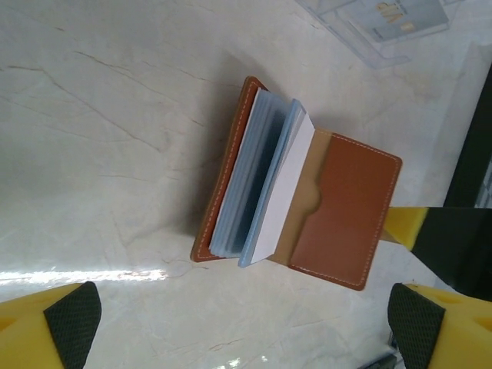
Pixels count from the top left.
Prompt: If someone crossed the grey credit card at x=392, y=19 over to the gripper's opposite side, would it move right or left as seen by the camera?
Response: left

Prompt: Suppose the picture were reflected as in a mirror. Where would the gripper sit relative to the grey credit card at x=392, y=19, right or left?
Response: right

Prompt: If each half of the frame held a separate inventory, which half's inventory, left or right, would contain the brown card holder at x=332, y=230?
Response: right

